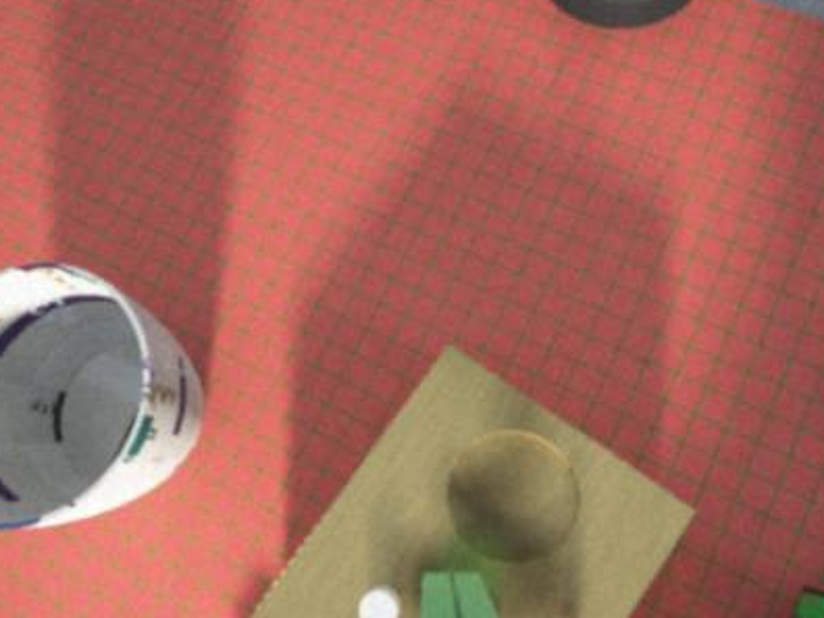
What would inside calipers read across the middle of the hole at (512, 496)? 5cm
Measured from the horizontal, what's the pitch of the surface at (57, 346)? 76 degrees
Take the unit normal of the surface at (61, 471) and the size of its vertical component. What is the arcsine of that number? 18 degrees
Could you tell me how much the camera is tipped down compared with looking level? 72 degrees
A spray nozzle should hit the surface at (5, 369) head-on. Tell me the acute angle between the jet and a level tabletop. 10 degrees
